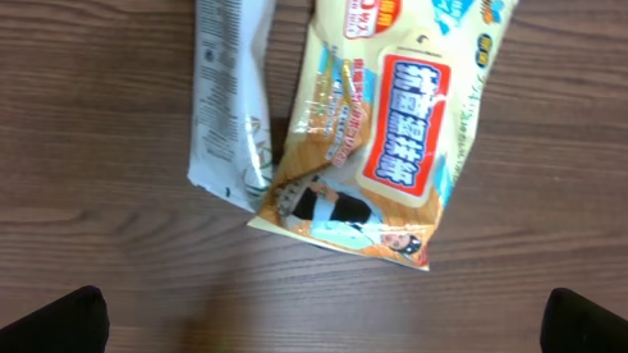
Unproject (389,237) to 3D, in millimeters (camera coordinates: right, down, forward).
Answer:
(48, 38, 263)

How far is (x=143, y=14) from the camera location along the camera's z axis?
26.4 centimetres

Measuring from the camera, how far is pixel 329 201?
26.5 centimetres

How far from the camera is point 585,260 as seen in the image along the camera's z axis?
358mm

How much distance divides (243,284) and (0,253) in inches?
7.87

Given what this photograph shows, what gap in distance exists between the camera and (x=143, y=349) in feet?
1.288

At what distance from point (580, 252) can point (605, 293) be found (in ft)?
0.193

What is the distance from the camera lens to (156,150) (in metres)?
0.305

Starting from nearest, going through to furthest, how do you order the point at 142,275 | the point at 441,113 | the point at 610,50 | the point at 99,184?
the point at 441,113
the point at 610,50
the point at 99,184
the point at 142,275

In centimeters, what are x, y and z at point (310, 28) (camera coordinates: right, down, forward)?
(-0.2, -9.4, 26.1)

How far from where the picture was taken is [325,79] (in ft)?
0.894

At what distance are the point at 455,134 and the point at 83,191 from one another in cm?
27.4

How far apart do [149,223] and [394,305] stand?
222mm

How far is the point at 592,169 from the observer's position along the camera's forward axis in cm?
31.9

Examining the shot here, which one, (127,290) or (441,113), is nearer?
(441,113)

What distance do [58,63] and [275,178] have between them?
166 mm

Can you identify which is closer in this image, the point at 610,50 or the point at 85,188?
the point at 610,50

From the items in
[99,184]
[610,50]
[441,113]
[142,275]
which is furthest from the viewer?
[142,275]

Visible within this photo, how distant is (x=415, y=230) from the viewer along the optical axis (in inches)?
10.23

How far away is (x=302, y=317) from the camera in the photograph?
38.0 centimetres

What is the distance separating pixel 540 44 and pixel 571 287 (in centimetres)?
22.5

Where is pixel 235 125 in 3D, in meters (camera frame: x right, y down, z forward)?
(-0.047, -0.030, 0.248)
